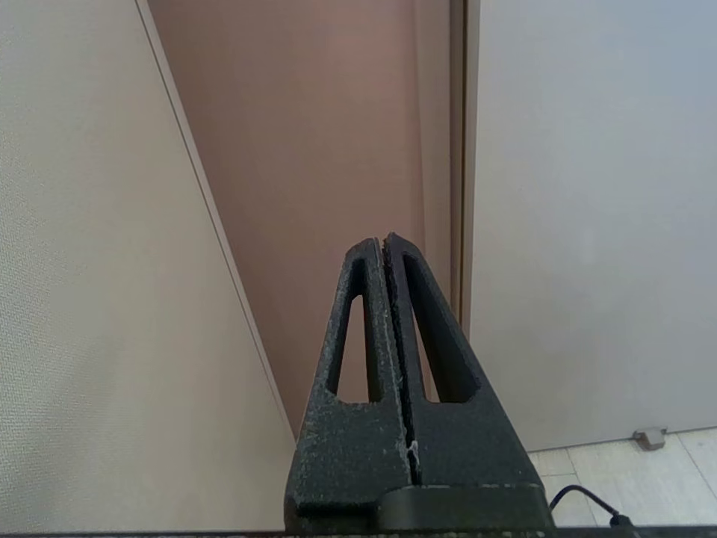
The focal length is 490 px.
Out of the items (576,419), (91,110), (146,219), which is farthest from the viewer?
(576,419)

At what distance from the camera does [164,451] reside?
1.169 ft

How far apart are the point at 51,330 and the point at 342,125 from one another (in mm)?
422

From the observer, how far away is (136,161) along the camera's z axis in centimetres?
37.4

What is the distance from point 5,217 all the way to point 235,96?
1.259ft

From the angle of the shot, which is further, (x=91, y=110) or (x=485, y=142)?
(x=485, y=142)

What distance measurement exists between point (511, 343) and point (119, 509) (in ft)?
1.73

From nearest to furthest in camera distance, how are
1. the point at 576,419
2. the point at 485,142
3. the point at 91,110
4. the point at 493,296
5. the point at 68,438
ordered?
1. the point at 68,438
2. the point at 91,110
3. the point at 485,142
4. the point at 493,296
5. the point at 576,419

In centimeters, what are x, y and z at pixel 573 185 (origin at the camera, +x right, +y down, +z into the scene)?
(23.5, -9.1, 53.8)

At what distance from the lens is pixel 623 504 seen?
0.76m

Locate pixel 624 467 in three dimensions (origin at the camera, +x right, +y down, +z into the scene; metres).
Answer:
(0.435, 0.325, 0.799)

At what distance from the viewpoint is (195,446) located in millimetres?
412

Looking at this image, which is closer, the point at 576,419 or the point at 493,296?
the point at 493,296

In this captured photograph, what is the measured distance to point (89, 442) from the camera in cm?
27.0

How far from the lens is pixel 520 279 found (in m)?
0.61

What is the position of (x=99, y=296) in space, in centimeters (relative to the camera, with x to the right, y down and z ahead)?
(-16.5, 1.7, 30.0)

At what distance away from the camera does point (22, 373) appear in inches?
8.94

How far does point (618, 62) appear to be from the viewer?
46.5 centimetres

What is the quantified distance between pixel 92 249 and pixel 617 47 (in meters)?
0.48

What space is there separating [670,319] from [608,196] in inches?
9.16

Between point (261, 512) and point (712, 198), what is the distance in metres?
0.64

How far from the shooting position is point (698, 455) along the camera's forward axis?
800 millimetres
